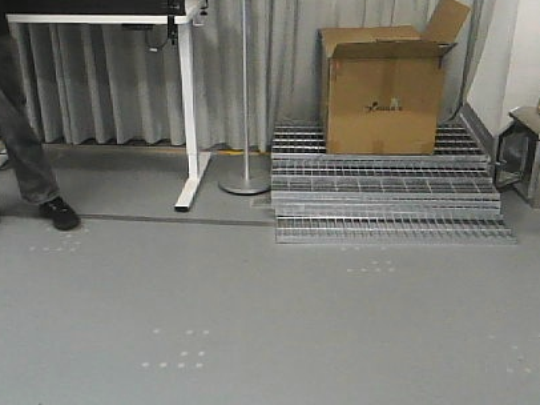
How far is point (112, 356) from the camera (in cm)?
204.9
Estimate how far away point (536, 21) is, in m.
3.13
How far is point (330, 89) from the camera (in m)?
2.81
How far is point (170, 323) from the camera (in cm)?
222.5
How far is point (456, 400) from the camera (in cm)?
194.3
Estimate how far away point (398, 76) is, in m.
2.77
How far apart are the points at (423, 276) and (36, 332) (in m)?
1.38
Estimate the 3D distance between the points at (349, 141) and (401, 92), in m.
0.31
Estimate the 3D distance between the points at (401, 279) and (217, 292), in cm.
66.9
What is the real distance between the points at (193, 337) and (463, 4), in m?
2.17
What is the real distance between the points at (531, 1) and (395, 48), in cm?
94.5
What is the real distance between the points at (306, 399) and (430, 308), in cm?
60.4
